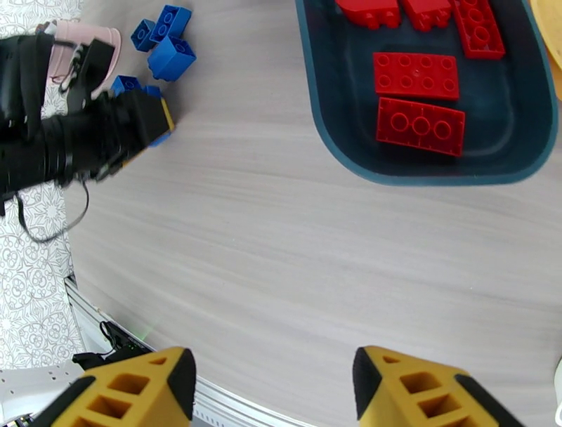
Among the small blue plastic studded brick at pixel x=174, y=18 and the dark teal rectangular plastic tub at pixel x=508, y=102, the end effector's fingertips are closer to the dark teal rectangular plastic tub.
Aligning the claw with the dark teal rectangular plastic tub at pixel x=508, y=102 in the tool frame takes 17.1 cm to the right and 9.0 cm up.
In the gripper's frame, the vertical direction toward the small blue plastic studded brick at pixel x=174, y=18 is up.
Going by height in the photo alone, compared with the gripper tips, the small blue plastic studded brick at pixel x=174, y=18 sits higher.
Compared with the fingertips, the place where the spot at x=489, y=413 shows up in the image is lower.
